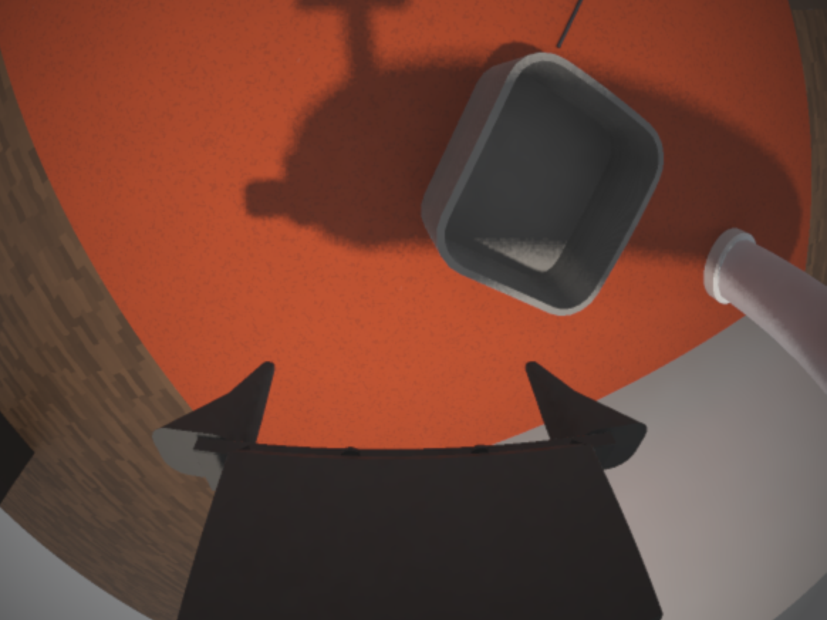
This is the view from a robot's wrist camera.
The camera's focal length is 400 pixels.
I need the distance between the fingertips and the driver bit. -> 310 mm.
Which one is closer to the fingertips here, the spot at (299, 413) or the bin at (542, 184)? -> The bin.
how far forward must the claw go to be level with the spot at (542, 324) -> 187 mm.
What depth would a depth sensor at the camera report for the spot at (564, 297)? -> 290 mm.
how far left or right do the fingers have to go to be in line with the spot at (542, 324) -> Right 153 mm.
